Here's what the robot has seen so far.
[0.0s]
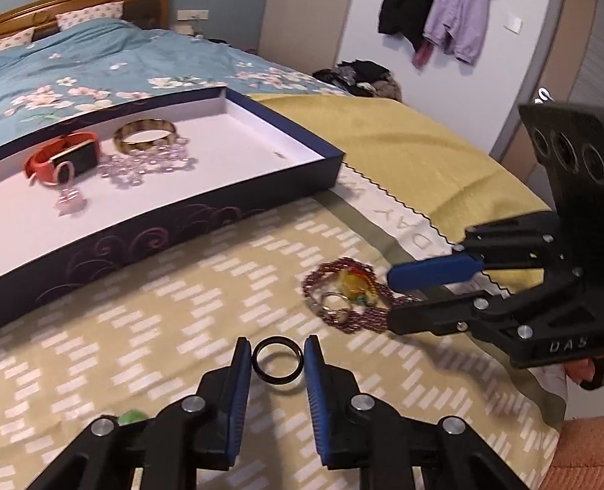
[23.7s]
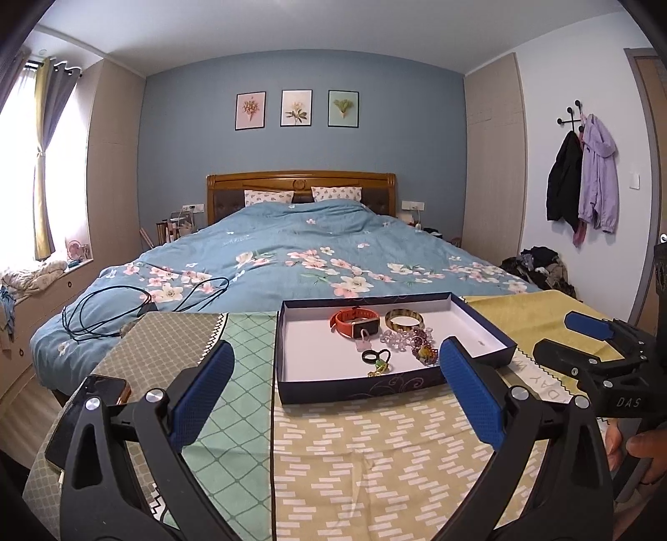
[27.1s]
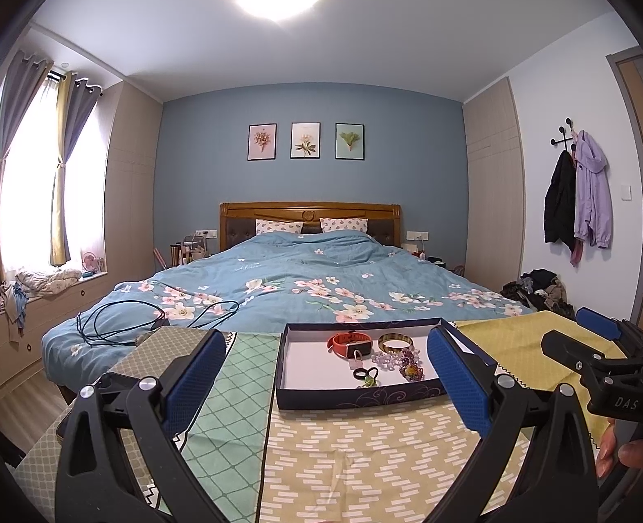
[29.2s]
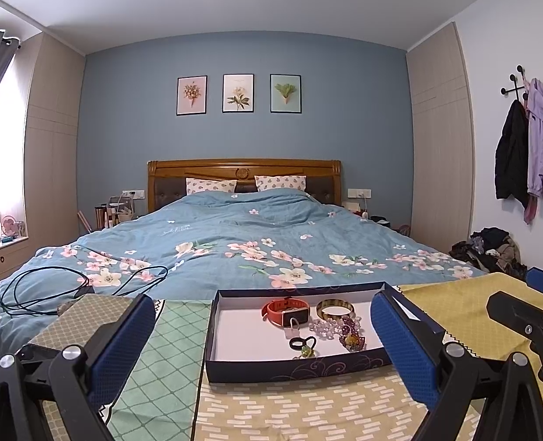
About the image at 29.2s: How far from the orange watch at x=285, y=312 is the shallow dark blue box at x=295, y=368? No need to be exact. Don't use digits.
twelve centimetres
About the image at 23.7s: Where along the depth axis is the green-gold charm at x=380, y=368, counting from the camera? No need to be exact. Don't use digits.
twenty-eight centimetres
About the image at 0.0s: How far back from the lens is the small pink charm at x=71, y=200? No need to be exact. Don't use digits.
sixteen centimetres
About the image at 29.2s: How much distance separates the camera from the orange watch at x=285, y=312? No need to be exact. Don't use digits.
thirty-six centimetres
